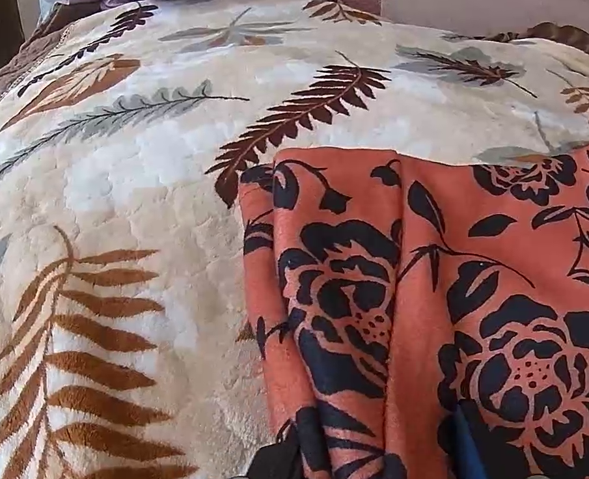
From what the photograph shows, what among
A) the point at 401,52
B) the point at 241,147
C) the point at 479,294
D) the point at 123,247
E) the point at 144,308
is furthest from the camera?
the point at 401,52

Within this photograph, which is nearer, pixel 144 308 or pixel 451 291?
pixel 451 291

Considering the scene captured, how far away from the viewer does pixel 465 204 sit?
15.3 centimetres

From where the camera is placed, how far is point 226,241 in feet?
0.66

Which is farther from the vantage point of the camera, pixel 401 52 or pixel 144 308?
pixel 401 52

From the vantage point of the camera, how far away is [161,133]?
27.5 centimetres

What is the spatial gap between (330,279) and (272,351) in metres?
0.03

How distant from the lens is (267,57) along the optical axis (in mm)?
339

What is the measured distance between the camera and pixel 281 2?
478 millimetres

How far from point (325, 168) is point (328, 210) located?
2.4cm

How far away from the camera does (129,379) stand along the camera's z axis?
5.74 inches

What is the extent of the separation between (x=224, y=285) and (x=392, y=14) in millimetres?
501

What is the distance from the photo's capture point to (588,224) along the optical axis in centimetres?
13.9

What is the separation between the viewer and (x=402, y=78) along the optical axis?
32.9cm

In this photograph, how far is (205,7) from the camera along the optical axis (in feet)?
1.54

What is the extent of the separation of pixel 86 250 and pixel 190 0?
0.45 m

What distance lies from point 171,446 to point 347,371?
0.08 m

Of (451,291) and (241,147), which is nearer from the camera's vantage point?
(451,291)

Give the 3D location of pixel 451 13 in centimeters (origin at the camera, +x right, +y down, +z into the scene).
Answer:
(20.0, -33.7, 48.0)

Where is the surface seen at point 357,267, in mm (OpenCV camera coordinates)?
(20, 9, 126)

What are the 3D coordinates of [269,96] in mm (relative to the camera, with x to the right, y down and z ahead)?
(-23, -113, 303)

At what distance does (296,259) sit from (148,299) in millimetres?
85

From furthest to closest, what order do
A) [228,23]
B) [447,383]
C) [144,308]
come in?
[228,23] > [144,308] > [447,383]
